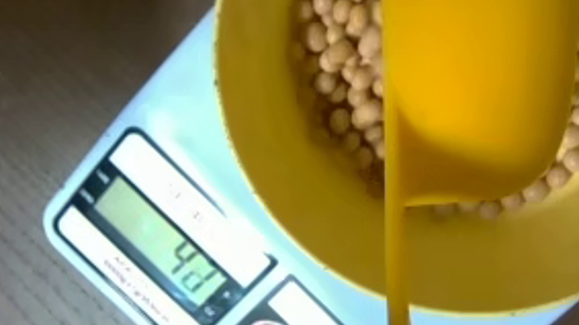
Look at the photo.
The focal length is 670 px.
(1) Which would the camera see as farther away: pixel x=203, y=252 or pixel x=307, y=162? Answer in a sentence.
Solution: I think pixel x=203, y=252.
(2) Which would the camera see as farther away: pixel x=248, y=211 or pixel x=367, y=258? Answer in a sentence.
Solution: I think pixel x=248, y=211.
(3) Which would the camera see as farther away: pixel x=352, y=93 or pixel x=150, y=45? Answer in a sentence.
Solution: I think pixel x=150, y=45.
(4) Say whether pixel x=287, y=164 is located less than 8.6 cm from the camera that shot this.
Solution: no
